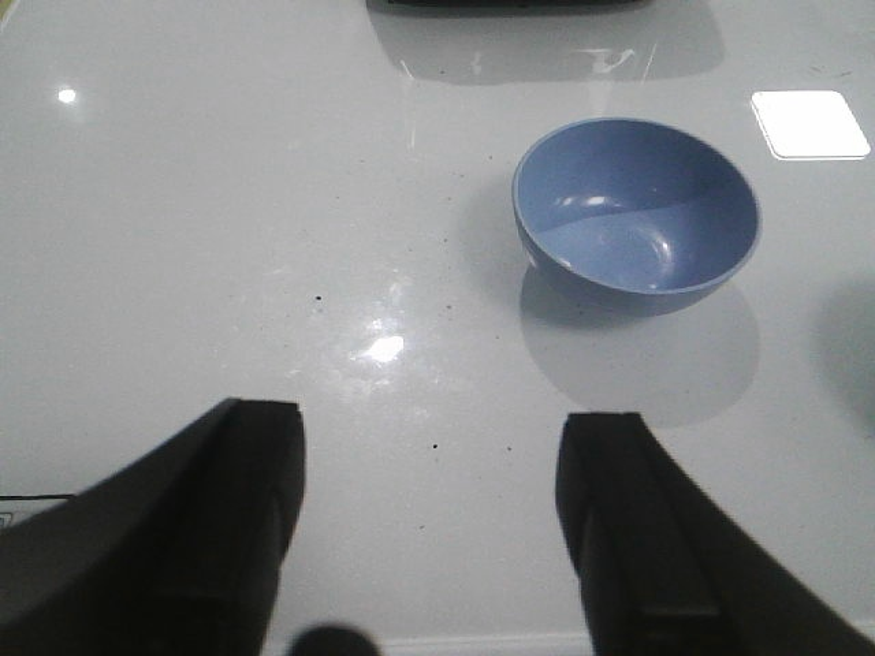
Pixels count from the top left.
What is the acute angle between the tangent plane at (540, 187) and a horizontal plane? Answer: 68 deg
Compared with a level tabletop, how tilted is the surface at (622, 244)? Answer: 2 deg
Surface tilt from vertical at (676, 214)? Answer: 36 deg
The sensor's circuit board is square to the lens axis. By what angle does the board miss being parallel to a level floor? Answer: 33 deg
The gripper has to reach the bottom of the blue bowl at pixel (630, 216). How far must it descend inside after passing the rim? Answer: 56 mm
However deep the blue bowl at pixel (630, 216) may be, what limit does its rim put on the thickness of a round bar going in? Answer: 131 mm
